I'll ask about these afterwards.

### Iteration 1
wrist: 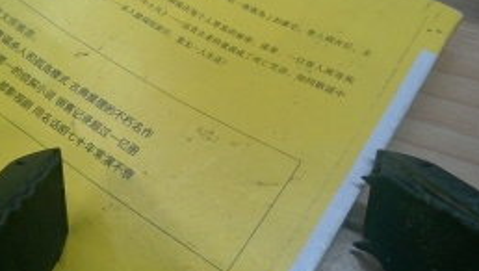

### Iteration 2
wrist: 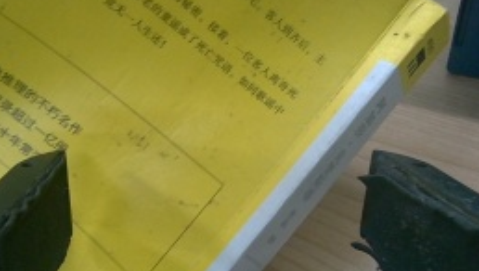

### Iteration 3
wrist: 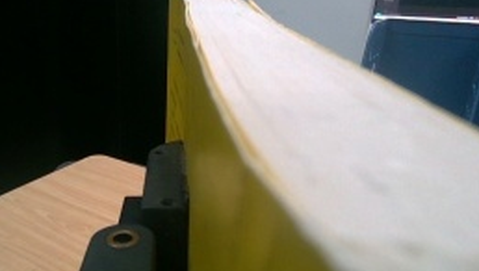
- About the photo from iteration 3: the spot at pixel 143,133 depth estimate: 171cm.
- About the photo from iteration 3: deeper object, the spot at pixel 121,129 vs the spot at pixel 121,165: The spot at pixel 121,129.
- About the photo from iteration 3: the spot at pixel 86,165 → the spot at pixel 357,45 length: 137cm.
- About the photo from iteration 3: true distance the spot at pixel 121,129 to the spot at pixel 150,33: 42cm.
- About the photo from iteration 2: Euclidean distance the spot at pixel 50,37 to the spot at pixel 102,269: 6cm.
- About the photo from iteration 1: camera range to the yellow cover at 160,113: 11cm.
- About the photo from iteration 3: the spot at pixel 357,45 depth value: 176cm.
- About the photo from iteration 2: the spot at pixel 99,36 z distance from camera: 10cm.
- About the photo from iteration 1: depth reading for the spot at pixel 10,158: 10cm.
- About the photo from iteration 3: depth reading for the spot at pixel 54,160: 158cm.
